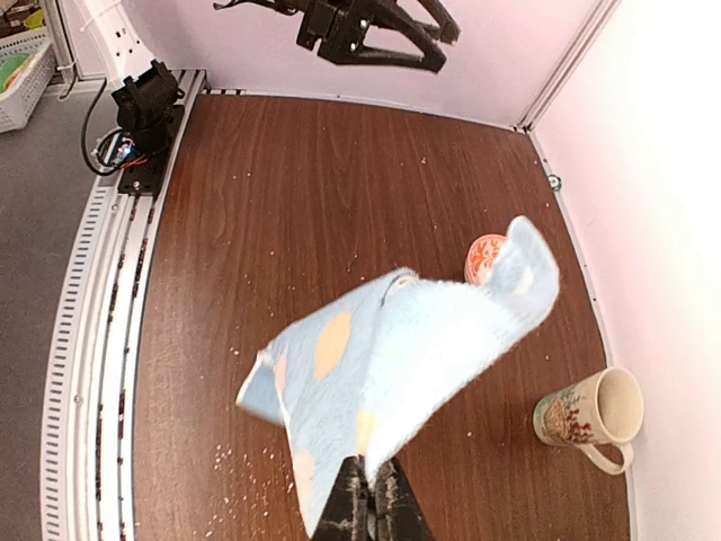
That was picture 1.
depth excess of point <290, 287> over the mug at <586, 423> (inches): 4.8
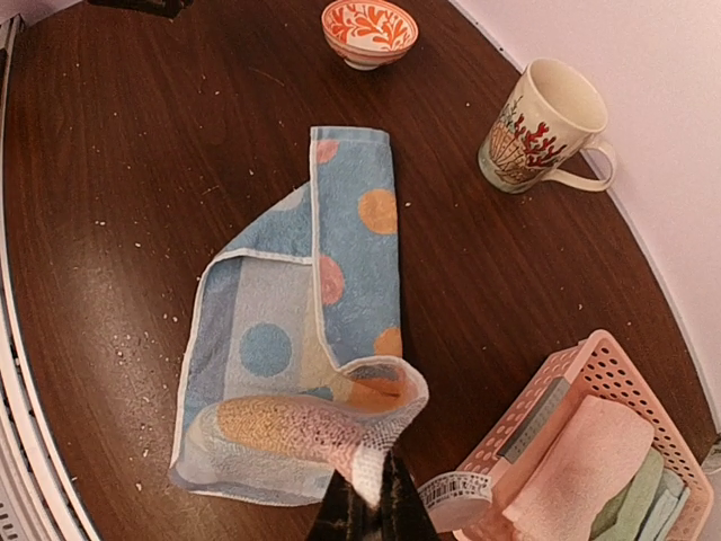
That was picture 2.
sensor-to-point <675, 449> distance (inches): 10.6
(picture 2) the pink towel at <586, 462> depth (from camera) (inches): 10.7
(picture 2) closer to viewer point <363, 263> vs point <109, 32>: point <363, 263>
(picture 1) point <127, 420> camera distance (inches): 14.2
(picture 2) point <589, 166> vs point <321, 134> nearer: point <321, 134>
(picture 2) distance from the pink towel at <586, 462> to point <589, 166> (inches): 15.4
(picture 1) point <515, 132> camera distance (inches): 30.2
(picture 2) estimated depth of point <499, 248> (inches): 15.0
